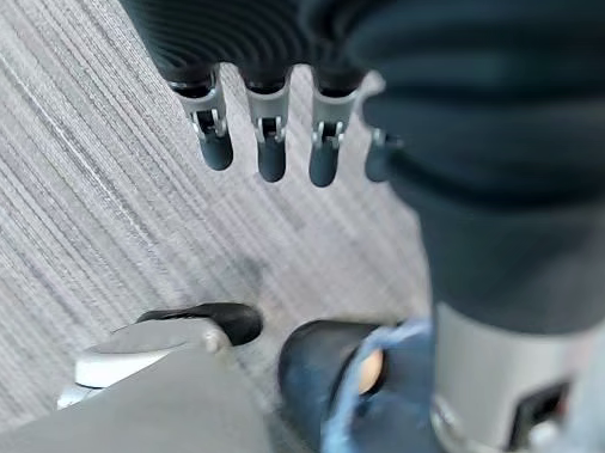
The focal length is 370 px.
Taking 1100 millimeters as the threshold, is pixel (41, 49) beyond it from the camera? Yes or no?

No.

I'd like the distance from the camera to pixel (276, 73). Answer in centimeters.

Roughly 10.2 centimeters.

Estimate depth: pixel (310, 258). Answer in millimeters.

Roughly 607 millimeters.

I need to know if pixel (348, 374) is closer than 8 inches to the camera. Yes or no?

No.

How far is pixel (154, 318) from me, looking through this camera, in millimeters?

Roughly 536 millimeters.

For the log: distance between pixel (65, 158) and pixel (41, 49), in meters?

Roughly 0.155 meters.

